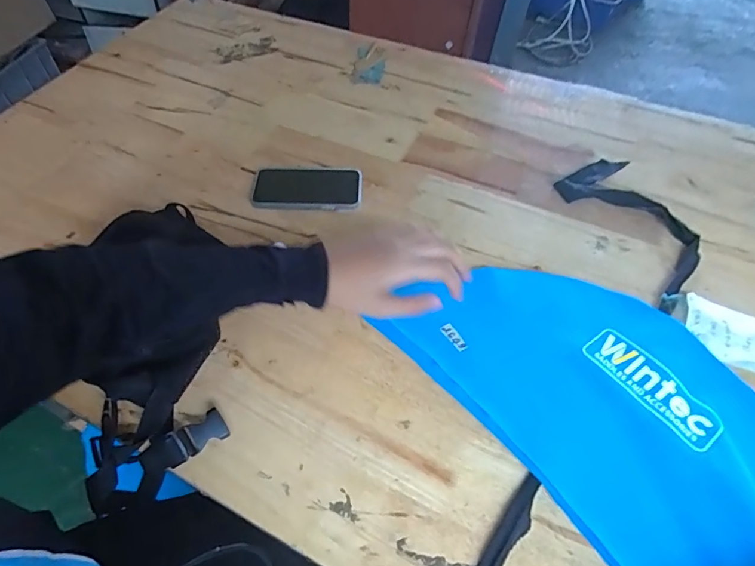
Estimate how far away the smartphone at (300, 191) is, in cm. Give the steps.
Edge pixels: (253, 187), (362, 189)
Real size across the line of sight ≈ 14.7 cm
Apparent size = √((362 - 253)² + (189 - 187)²) = 109 px
Focal length ≈ 450 px
Depth = focal length · real size / apparent size = 450 · 14.7 / 109 = 60.7 cm
